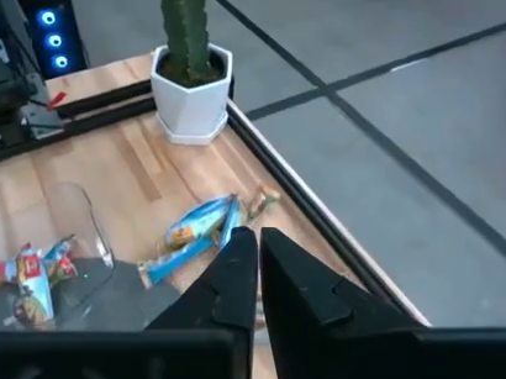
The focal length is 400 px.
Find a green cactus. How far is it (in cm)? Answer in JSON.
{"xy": [186, 69], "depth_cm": 64.3}
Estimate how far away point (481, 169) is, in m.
1.912
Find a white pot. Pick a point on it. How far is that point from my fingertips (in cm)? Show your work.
Where the fingertips would meet: at (266, 248), depth ≈ 10.9 cm
White pot: at (193, 108), depth ≈ 65.8 cm
Forward = object depth - fingertip depth = 65.8 - 10.9 = 54.9 cm
Right of the fingertips ≈ -6.6 cm
Down from the fingertips ≈ -13.5 cm
Straight-line distance = √(forward² + right² + down²) = √(54.9² + (-6.6)² + (-13.5)²) = 56.9 cm
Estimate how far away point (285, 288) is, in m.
0.080
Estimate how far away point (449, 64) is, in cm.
246.9
